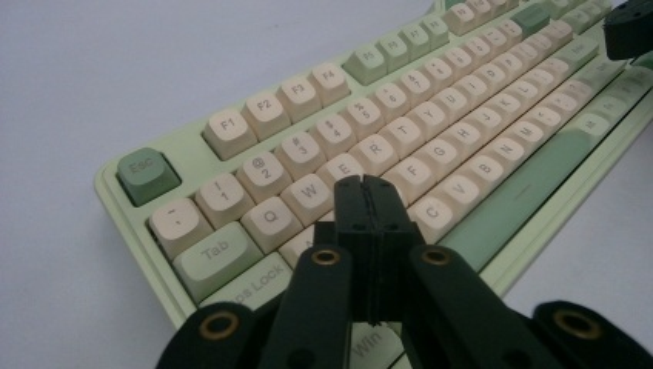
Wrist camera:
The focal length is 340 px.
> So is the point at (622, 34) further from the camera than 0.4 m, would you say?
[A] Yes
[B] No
[B]
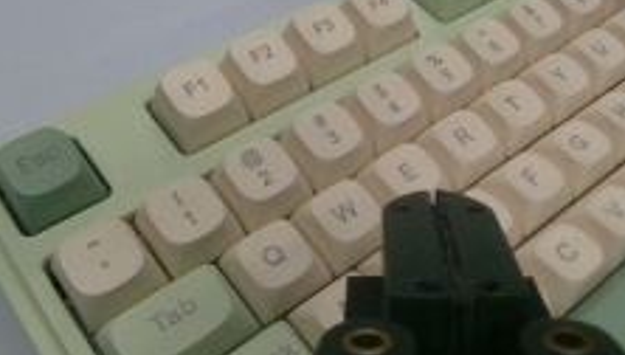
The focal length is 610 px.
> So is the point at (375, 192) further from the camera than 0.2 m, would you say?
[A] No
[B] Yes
[A]
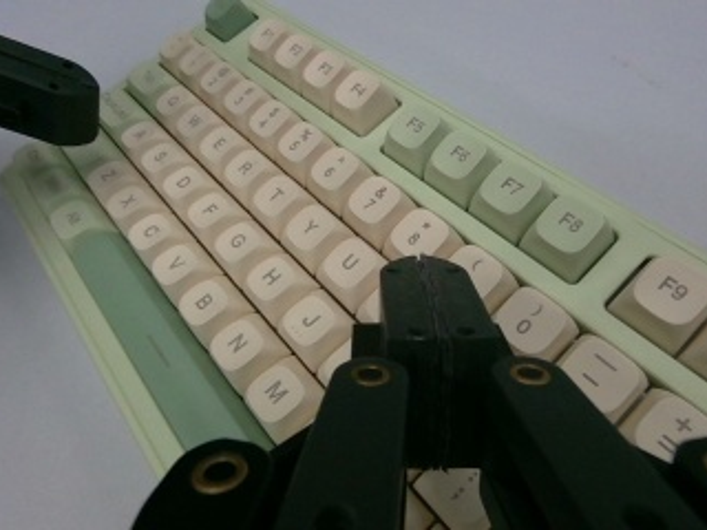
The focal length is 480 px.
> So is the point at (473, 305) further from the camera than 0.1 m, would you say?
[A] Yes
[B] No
[B]
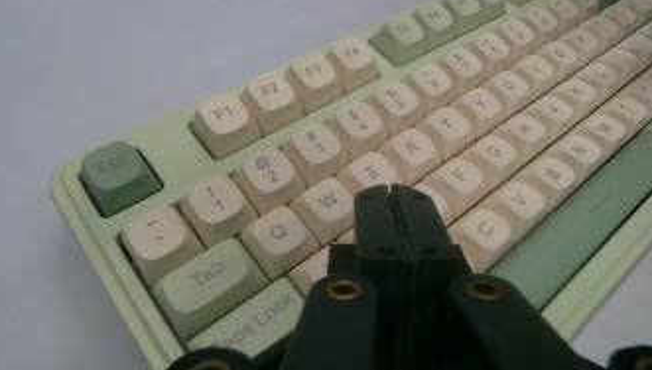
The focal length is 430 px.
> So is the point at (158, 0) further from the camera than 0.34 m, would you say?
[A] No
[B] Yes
[A]
